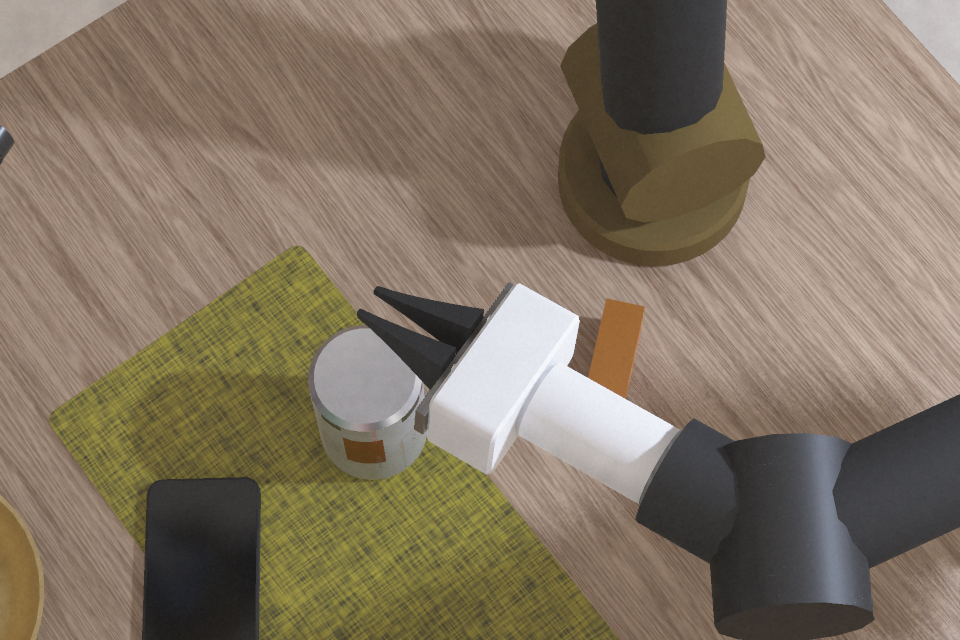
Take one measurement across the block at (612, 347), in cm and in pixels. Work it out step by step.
Real span ≈ 2.7 cm
Edge pixels: (596, 344), (635, 352)
Apparent span = √((635 − 596)² + (352 − 344)²) = 40 px
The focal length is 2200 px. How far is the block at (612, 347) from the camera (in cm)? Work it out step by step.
Distance from the camera = focal length × real span / apparent span = 2200 × 2.7 / 40 = 148.5 cm
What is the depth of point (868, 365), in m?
1.543
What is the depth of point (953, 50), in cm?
247.6
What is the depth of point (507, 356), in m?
1.118
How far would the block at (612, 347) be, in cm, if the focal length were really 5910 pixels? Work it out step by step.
Distance from the camera = focal length × real span / apparent span = 5910 × 2.7 / 40 = 398.9 cm
